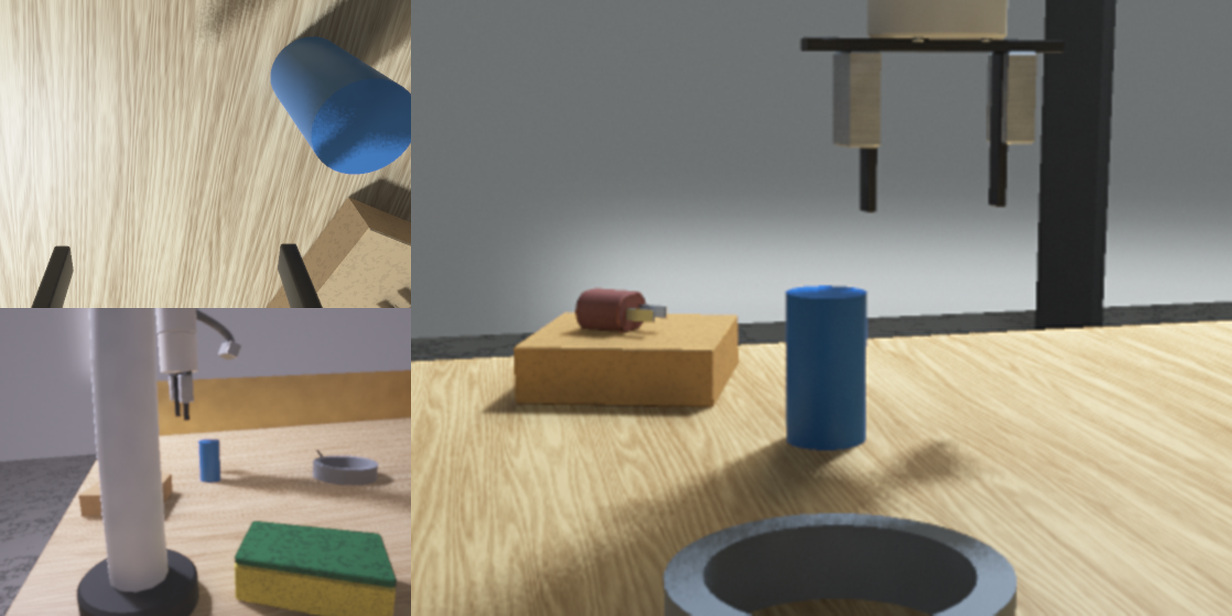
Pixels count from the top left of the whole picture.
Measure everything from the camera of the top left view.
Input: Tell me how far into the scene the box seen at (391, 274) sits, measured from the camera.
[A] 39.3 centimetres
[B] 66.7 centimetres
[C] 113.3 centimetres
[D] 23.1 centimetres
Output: [D]
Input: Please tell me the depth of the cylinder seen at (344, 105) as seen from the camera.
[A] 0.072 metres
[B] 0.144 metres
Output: [B]
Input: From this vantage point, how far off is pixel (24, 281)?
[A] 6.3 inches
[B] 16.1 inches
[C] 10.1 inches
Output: [C]
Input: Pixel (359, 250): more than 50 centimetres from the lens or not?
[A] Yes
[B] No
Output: [B]
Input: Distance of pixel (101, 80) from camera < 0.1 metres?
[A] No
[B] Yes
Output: [A]
